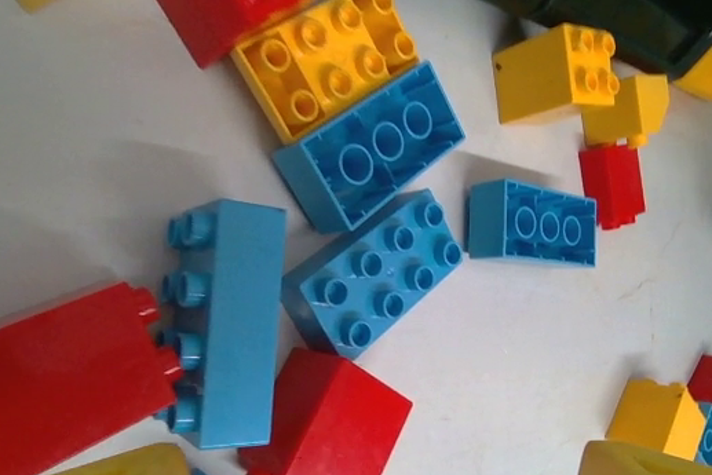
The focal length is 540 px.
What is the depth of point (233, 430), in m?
0.138
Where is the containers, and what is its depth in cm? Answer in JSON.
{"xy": [675, 2], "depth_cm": 25.0}
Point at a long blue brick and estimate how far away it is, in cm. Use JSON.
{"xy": [227, 317], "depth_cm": 13.8}
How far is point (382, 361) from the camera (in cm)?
20.5
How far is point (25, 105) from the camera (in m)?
0.139
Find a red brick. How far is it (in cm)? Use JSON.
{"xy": [331, 428], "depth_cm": 15.5}
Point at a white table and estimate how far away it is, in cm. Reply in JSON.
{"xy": [42, 172], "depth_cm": 14.1}
